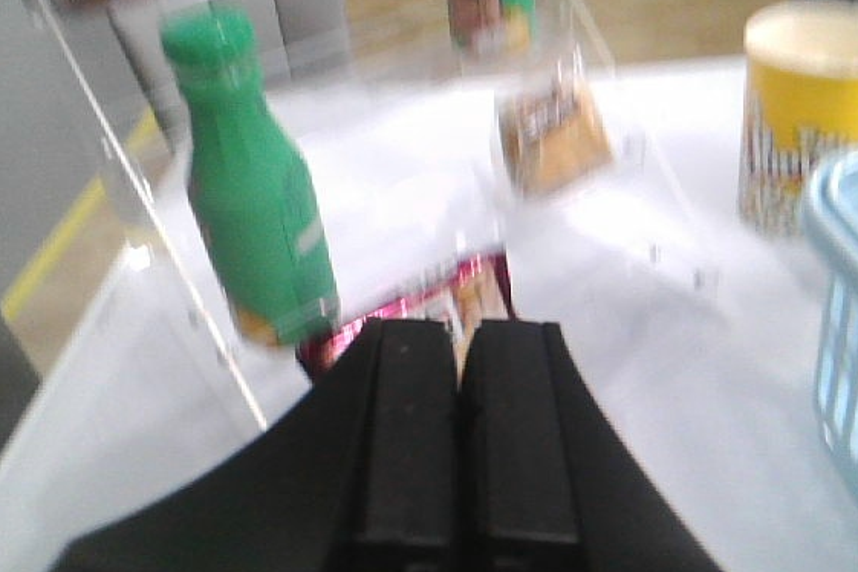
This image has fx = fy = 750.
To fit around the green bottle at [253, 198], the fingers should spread 61 millimetres.
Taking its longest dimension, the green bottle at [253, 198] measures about 191 millimetres.
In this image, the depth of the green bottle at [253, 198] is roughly 391 millimetres.
